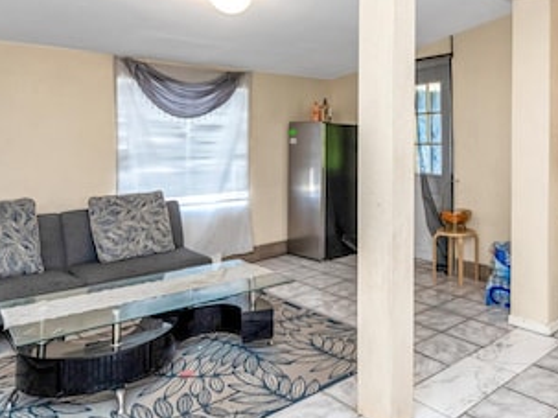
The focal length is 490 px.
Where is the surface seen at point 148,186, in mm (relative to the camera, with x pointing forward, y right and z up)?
(4965, -1135, 239)

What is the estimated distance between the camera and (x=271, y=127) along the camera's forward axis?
5566 mm

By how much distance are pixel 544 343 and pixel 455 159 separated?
79.6 inches

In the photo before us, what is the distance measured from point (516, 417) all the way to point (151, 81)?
3.99 m

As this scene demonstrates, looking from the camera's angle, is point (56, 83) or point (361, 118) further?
point (56, 83)

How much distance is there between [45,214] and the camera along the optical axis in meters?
4.47

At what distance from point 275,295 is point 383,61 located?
2743 mm

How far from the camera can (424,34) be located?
429 cm

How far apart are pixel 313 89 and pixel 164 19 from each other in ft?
7.78

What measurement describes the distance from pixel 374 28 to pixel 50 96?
322cm

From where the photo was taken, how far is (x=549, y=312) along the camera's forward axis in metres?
3.08

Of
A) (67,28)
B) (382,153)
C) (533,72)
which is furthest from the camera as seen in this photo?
(67,28)

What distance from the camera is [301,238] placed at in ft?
18.4

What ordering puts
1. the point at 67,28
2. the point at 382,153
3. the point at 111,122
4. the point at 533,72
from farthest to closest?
the point at 111,122 > the point at 67,28 > the point at 533,72 > the point at 382,153

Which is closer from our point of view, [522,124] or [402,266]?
[402,266]

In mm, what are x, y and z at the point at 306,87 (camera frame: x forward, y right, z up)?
(5771, 348, 1441)

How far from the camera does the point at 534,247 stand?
122 inches

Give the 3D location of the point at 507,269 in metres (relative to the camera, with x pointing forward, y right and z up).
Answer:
(3.68, 1.79, -0.48)

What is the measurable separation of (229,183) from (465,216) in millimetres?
2432

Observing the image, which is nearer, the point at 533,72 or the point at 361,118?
the point at 361,118

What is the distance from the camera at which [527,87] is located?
297cm

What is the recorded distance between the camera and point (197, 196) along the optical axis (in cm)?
522

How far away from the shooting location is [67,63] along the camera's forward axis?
4.47 m
